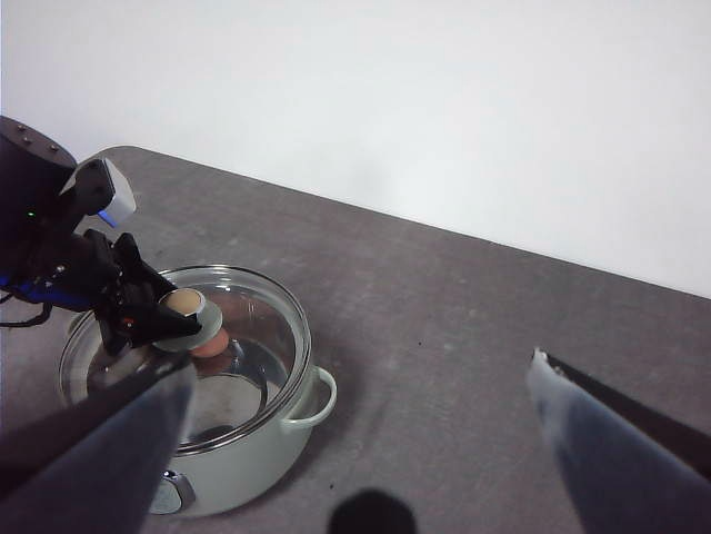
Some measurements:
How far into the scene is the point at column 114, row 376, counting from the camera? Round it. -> About 0.55 m
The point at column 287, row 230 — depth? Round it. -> About 0.89 m
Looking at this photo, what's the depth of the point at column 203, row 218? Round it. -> About 0.90 m
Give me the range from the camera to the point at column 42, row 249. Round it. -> About 0.36 m
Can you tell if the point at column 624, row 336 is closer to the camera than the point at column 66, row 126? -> Yes
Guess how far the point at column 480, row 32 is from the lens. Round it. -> About 0.71 m
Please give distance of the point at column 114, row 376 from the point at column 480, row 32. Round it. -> About 0.64 m
